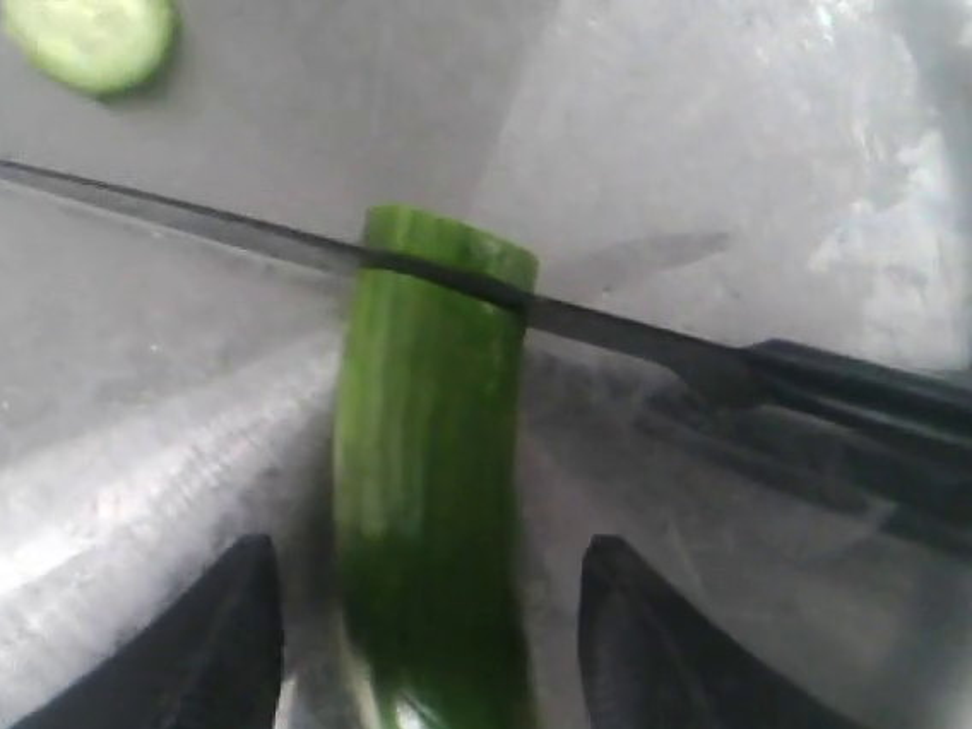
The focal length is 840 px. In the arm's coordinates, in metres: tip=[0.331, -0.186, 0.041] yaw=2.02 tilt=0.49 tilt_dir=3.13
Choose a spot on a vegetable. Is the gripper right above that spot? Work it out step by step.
Vegetable: pixel (433, 567)
Where the gripper would land: (433, 597)
Offset right in the image ≈ -0.004 m
Offset up in the image ≈ 0.006 m
Image right, in the arm's axes = (cos(yaw), sin(yaw)) = (cos(2.02), sin(2.02)) = (-0.434, 0.901)
Image up, in the arm's axes = (-sin(yaw), cos(yaw)) = (-0.901, -0.434)
Move = offset right × image right + offset up × image up = -0.004 × (-0.434, 0.901) + 0.006 × (-0.901, -0.434) = (-0.004, -0.006) m
Target = tip + move = (0.331, -0.186) + (-0.004, -0.006) = (0.327, -0.192) m
Distance to move = √((-0.004)² + (-0.006)²) = 0.007 m
Lined up (within 0.02 m)? 0.007 < 0.02, so yes
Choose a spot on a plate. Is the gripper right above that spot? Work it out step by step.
Plate: pixel (82, 428)
Where the gripper would land: (433, 597)
Offset right in the image ≈ -0.049 m
Offset up in the image ≈ 0.023 m
Image right, in the arm's axes = (cos(yaw), sin(yaw)) = (cos(2.02), sin(2.02)) = (-0.434, 0.901)
Image up, in the arm's axes = (-sin(yaw), cos(yaw)) = (-0.901, -0.434)
Move = offset right × image right + offset up × image up = -0.049 × (-0.434, 0.901) + 0.023 × (-0.901, -0.434) = (0.001, -0.054) m
Target = tip + move = (0.331, -0.186) + (0.001, -0.054) = (0.332, -0.240) m
Distance to move = √(0.001² + (-0.054)²) = 0.054 m
Lined up (within 0.02 m)? 0.054 ≥ 0.02, so no
